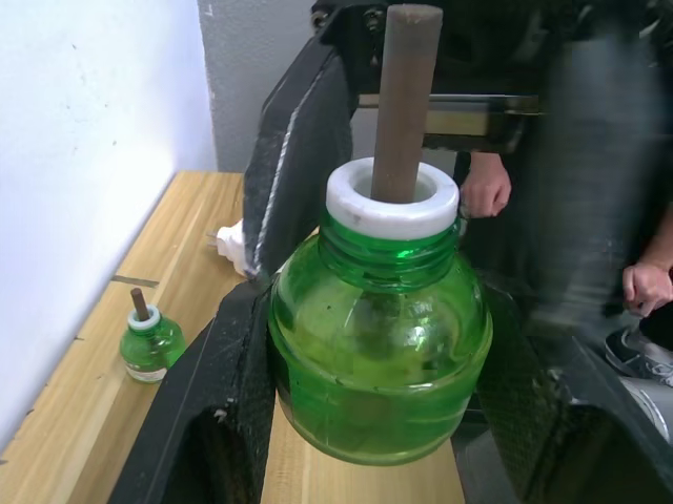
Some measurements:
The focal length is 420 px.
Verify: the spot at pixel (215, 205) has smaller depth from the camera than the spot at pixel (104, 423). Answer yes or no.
no
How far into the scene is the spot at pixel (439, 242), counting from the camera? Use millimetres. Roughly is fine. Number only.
63
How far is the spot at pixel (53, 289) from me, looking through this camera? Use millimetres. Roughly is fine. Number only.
307
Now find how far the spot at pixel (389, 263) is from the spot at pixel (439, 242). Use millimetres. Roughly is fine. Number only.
8
